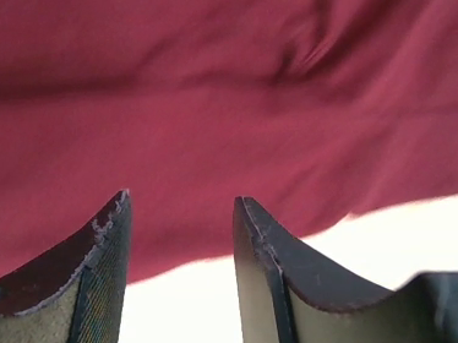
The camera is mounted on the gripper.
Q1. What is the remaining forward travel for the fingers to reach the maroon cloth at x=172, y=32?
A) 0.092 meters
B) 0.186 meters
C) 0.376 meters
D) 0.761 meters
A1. A

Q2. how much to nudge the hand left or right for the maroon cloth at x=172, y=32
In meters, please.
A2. 0.006 meters left

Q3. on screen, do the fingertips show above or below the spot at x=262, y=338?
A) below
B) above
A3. B

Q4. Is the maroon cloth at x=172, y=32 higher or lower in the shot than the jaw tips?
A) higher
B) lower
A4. A

